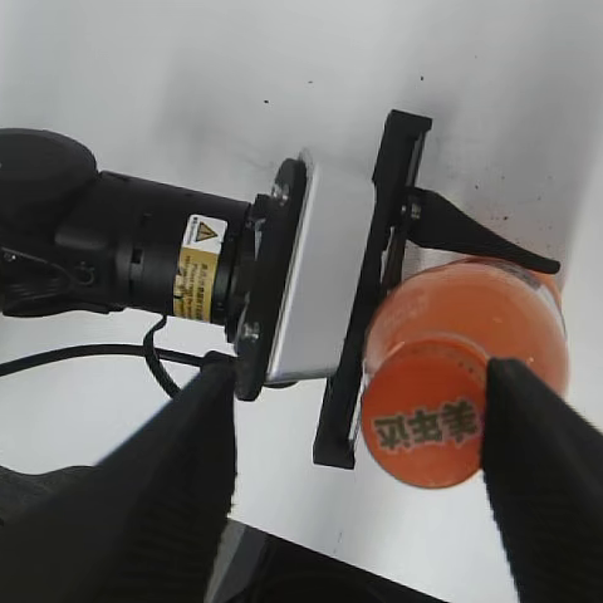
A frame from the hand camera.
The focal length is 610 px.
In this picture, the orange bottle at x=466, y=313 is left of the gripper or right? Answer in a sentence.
To grasp the orange bottle at x=466, y=313, the jaws have to slide right.
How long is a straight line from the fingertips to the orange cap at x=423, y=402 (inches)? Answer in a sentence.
Right now, the orange cap at x=423, y=402 is 0.6 in from the gripper tips.
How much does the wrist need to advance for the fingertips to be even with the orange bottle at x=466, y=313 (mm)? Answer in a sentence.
Along the tool axis, the orange bottle at x=466, y=313 sits beyond the tool tip by 46 mm.
